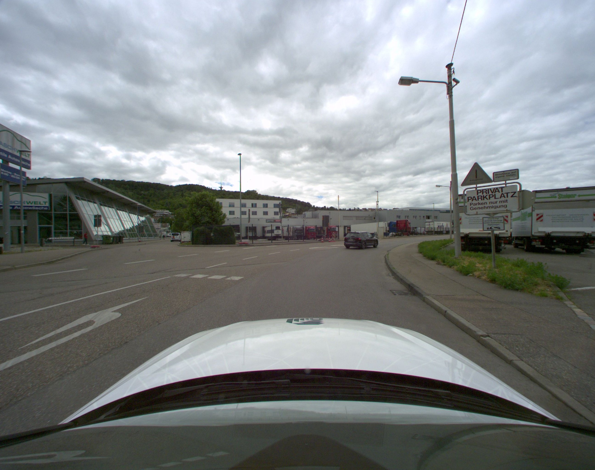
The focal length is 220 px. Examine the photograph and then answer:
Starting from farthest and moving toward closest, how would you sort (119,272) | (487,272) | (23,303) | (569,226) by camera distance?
1. (569,226)
2. (119,272)
3. (487,272)
4. (23,303)

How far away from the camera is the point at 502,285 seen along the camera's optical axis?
218 inches

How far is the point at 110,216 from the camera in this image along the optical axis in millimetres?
41899

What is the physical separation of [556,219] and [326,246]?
51.5ft

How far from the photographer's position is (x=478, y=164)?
7366 mm

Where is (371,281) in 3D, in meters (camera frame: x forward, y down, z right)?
(7.40, 1.55, 2.34)

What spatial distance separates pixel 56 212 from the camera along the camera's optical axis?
30597 millimetres

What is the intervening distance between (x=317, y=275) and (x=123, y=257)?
1290 cm

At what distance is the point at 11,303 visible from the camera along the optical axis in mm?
4883

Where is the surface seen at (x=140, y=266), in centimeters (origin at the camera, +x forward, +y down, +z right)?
(992, 142, -718)

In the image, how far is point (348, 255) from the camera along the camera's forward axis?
14.8m

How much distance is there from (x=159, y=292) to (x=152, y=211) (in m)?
81.5

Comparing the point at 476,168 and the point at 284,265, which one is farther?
the point at 284,265

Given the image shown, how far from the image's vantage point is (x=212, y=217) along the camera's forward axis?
37452mm

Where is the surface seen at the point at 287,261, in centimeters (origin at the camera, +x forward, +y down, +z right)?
(1177, 146, -77)

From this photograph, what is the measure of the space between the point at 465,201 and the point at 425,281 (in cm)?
322

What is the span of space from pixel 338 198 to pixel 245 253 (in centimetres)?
2294

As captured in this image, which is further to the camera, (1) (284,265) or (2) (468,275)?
(1) (284,265)

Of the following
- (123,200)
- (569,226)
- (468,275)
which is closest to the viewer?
(468,275)

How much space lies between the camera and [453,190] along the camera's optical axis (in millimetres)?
9740

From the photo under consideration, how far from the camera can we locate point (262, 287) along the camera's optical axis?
6.46m

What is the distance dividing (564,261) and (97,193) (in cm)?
5519

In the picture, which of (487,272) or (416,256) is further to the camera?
(416,256)
